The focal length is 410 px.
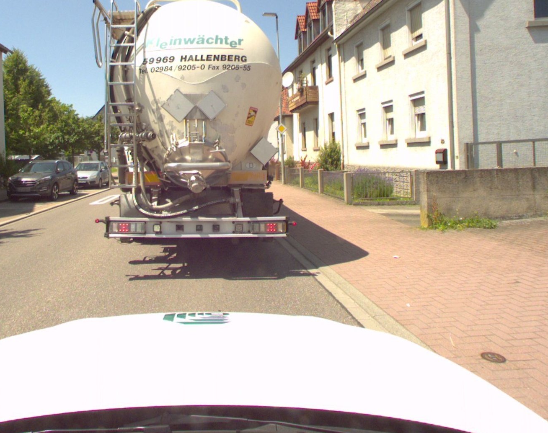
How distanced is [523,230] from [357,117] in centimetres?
1198

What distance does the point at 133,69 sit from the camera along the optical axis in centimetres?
501

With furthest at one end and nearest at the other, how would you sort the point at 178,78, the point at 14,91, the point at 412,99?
the point at 14,91
the point at 412,99
the point at 178,78

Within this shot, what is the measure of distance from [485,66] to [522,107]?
1476 mm

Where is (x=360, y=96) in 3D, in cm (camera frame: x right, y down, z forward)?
(358, -520, 1820)

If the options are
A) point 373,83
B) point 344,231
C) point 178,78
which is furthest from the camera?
point 373,83

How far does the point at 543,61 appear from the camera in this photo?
1222 cm

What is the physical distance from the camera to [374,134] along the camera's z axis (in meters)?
17.3

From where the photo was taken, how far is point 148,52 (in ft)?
16.2

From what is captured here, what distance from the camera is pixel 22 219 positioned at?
10.6 meters

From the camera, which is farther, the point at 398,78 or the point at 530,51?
the point at 398,78

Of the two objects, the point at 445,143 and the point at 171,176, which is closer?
the point at 171,176

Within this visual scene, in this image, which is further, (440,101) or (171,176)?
(440,101)

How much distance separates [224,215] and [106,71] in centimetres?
246

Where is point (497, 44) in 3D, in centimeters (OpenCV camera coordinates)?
(590, -470, 1200)

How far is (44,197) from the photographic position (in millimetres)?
14541

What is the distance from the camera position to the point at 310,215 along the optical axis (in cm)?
1060

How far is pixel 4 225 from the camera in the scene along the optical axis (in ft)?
31.5

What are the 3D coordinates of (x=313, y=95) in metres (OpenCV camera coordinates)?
(2.08, -6.89, 23.52)

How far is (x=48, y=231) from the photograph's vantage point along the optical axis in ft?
27.7

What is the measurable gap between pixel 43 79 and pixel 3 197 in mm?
35224

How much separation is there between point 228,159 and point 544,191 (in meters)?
6.25

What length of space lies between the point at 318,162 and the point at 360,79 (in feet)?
15.4
